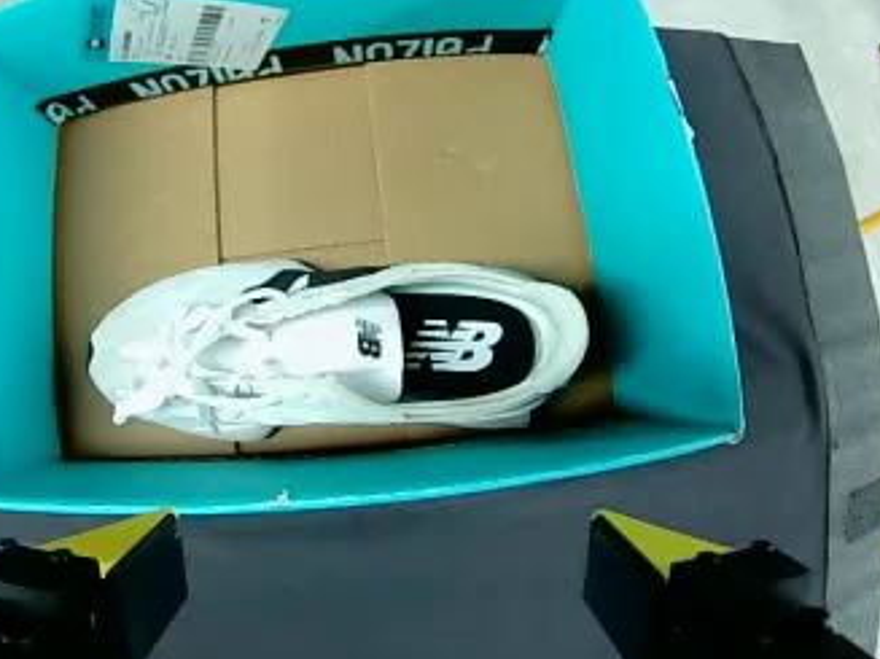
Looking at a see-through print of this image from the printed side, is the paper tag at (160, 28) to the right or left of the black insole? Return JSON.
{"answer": "left"}
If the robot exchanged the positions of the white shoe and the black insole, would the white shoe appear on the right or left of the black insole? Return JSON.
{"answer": "right"}
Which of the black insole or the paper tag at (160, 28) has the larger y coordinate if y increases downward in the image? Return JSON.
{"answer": "the black insole"}
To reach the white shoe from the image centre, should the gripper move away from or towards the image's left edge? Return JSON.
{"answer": "towards"}
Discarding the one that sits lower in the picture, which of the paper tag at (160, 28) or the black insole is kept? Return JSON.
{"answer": "the paper tag"}
